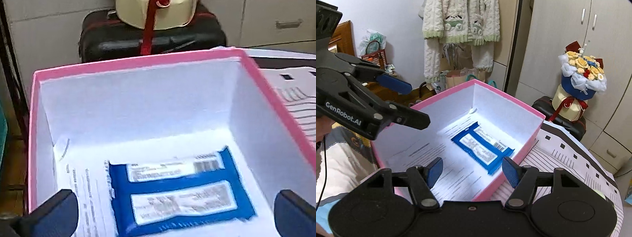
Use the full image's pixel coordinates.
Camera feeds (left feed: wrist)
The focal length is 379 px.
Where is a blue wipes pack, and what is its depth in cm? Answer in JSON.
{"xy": [181, 195], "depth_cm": 34.0}
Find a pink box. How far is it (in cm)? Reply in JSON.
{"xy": [138, 59], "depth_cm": 35.1}
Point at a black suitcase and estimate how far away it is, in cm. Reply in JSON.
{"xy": [151, 38], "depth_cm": 85.2}
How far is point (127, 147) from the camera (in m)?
0.405
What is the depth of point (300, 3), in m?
1.193
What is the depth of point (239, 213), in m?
0.332
